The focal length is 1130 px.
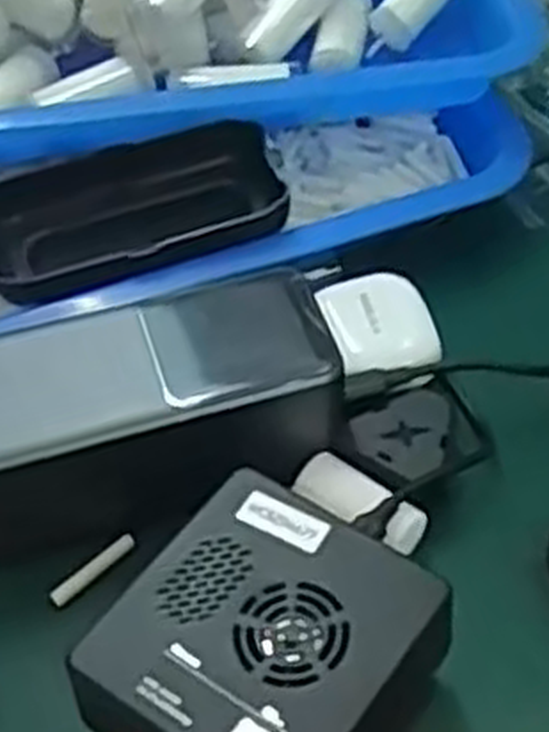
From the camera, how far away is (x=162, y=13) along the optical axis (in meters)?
0.447

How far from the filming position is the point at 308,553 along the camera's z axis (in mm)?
307

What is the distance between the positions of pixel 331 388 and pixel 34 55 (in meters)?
0.199

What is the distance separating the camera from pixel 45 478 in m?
0.342

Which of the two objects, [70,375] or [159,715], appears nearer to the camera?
[159,715]

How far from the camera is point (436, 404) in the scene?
0.376m

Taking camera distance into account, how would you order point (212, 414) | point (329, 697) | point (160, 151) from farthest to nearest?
point (160, 151), point (212, 414), point (329, 697)

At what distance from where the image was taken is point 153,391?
34.2 centimetres

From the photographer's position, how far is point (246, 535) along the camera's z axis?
1.022ft

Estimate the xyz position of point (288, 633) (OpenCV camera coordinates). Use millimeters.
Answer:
(4, 69, 292)

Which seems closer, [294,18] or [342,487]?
[342,487]

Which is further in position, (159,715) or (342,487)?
(342,487)

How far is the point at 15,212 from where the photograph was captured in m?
0.434

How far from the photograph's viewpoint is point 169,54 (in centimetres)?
46.2

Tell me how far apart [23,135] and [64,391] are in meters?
0.122

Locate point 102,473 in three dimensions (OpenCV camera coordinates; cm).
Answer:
(-5.2, 3.3, 34.8)

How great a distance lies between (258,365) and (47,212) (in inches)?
5.05

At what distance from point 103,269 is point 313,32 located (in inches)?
5.76

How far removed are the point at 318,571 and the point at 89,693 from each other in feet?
0.218

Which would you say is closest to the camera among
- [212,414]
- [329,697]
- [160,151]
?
[329,697]

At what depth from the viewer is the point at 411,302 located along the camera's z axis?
1.320ft

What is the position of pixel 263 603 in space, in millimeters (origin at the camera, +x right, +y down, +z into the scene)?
(-3, 62, 297)

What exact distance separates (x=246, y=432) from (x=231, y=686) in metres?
0.092
